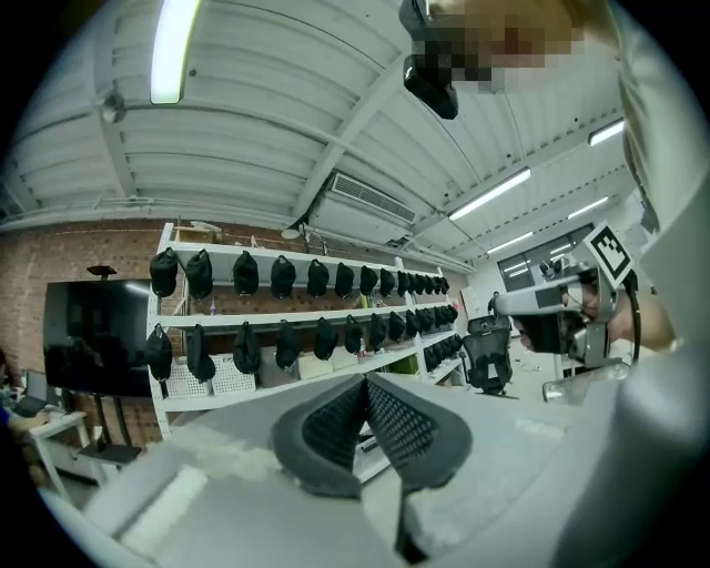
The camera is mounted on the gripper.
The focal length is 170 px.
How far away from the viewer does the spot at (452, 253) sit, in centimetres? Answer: 369.5
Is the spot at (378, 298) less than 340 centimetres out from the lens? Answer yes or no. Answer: yes
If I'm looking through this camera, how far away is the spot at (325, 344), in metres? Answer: 0.958
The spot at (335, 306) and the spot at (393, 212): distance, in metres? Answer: 1.279
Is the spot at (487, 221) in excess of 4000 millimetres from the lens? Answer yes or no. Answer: no
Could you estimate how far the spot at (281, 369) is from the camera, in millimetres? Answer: 862
